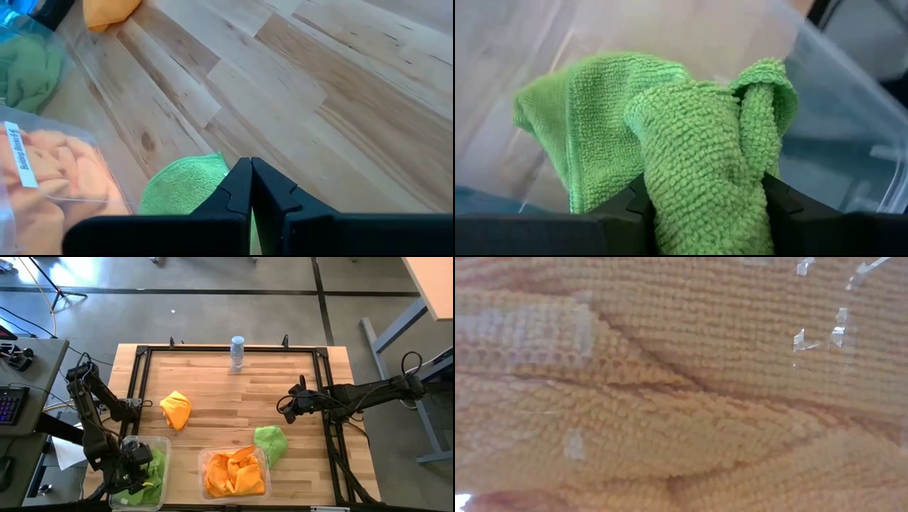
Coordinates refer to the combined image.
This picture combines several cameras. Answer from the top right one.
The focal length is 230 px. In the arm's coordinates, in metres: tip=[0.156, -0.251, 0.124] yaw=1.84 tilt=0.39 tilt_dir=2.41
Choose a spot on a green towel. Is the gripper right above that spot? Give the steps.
Green towel: pixel (701, 141)
Going straight down, the gripper lands at: (650, 130)
Error right in the picture ≈ -0.015 m (measured parallel to the ground, though from here the point appears right of the landing spot)
Error up in the picture ≈ 0.020 m (measured parallel to the ground, though from here the point appears below the landing spot)
Picture right, in the arm's axes = (cos(yaw), sin(yaw)) = (cos(1.84), sin(1.84)) = (-0.266, 0.964)
Picture up, in the arm's axes = (-sin(yaw), cos(yaw)) = (-0.964, -0.266)
Move = error right × picture right + error up × picture up = -0.015 × (-0.266, 0.964) + 0.020 × (-0.964, -0.266) = (-0.015, -0.020) m
Target = tip + move = (0.156, -0.251) + (-0.015, -0.020) = (0.141, -0.271) m
Distance to move = √((-0.015)² + (-0.020)²) = 0.025 m
Lined up (within 0.02 m)? 0.025 ≥ 0.02, so no
